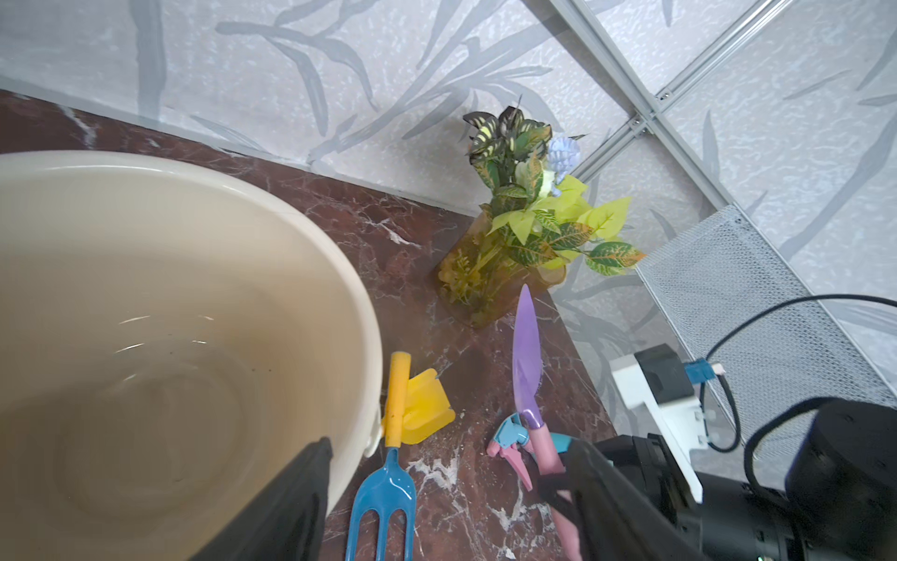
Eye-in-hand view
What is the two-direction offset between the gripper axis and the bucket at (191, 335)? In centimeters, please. Left: 23 centimeters, down: 8 centimeters.
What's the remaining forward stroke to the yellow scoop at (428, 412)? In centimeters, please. 22 centimeters.
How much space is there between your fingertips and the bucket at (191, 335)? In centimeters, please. 30 centimeters.
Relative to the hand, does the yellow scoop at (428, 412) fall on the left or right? Left.
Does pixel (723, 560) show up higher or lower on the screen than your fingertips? Lower.
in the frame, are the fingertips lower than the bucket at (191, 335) Yes.
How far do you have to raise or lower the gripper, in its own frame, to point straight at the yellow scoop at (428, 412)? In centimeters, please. Down: 24 centimeters.
